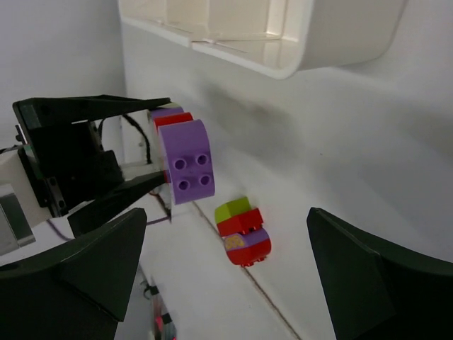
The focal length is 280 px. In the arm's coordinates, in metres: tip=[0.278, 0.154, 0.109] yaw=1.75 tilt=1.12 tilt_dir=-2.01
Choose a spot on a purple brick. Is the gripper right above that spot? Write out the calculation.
Purple brick: at (185, 142)
Spot straight below the gripper: (363, 176)
Offset right in the picture ≈ -0.063 m
Offset up in the picture ≈ 0.028 m
Picture right, in the arm's axes = (cos(yaw), sin(yaw)) = (cos(1.75), sin(1.75)) = (-0.178, 0.984)
Picture up, in the arm's axes = (-sin(yaw), cos(yaw)) = (-0.984, -0.178)
Move = offset right × picture right + offset up × picture up = -0.063 × (-0.178, 0.984) + 0.028 × (-0.984, -0.178) = (-0.016, -0.067) m
Goal = tip + move = (0.278, 0.154) + (-0.016, -0.067) = (0.262, 0.087) m
Distance to move = √((-0.016)² + (-0.067)²) = 0.069 m
Lined up (within 0.02 m)? 0.069 ≥ 0.02, so no
